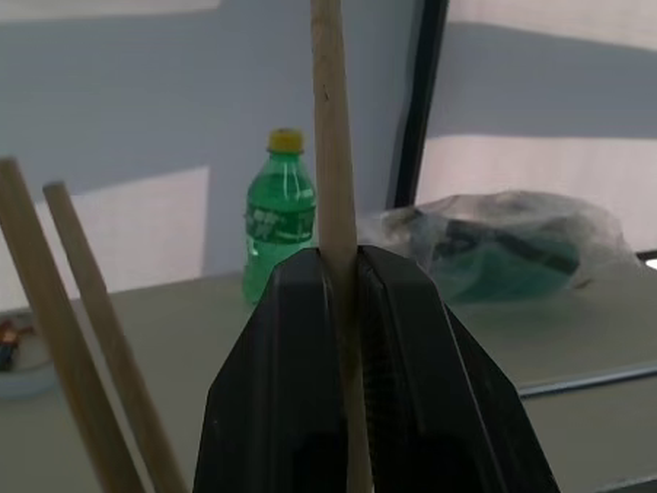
(1) So which is further, the small dish at column 5, row 352 or the wooden chopsticks at column 325, row 146? Reply in plain English.
Solution: The more distant is the small dish.
(2) Estimate the distance between the camera and the surface at column 335, row 111. Reply in plain English.
Solution: Close to 98 mm.
(3) The surface at column 156, row 200 closer than the surface at column 414, row 6?
Solution: yes
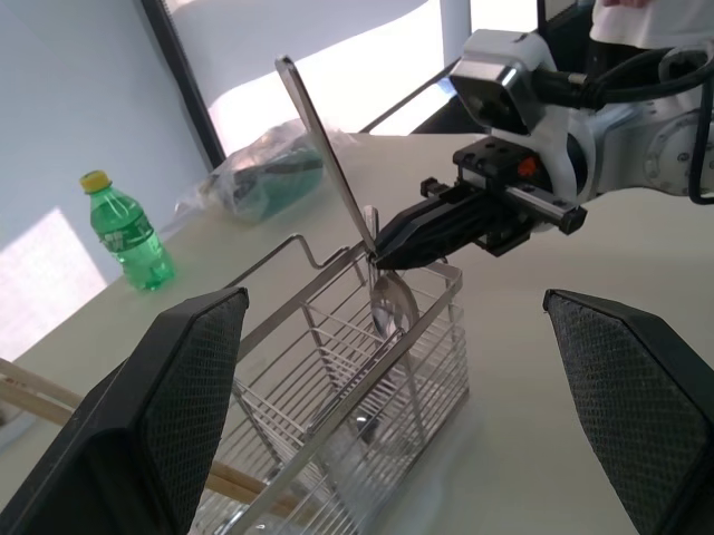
(4) So which is further, the surface at column 31, row 222 or the bowl at column 389, row 309? Reply in plain English.
Solution: The more distant is the surface at column 31, row 222.
(5) Estimate the distance between the camera and the surface at column 462, row 62. Reply in plain English.
Solution: Close to 213 mm.
(6) The surface at column 418, row 229 closer than the surface at column 454, row 367?
Solution: yes
